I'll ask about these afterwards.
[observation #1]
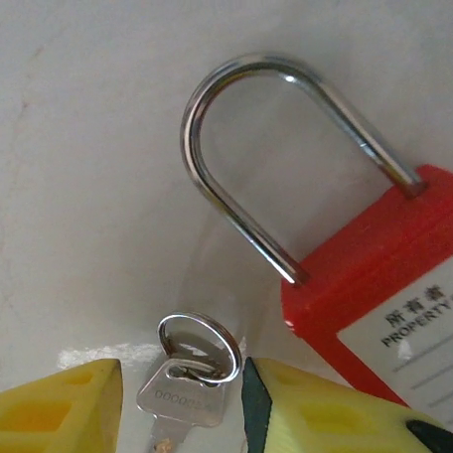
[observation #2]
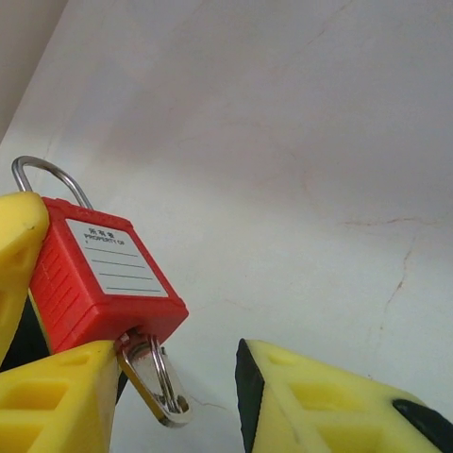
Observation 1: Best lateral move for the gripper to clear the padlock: left.
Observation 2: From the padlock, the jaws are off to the right as seen in the photo.
